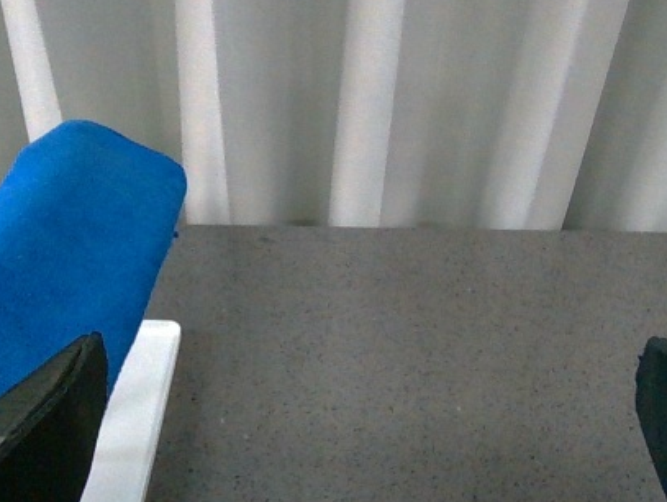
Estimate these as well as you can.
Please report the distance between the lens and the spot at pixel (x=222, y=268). 0.589 m
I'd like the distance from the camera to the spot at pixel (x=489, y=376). 0.492 m
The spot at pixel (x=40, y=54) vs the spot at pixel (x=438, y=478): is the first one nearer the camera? no
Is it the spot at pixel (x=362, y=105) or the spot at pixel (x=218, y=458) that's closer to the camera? the spot at pixel (x=218, y=458)
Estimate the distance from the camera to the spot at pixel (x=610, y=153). 0.672 m
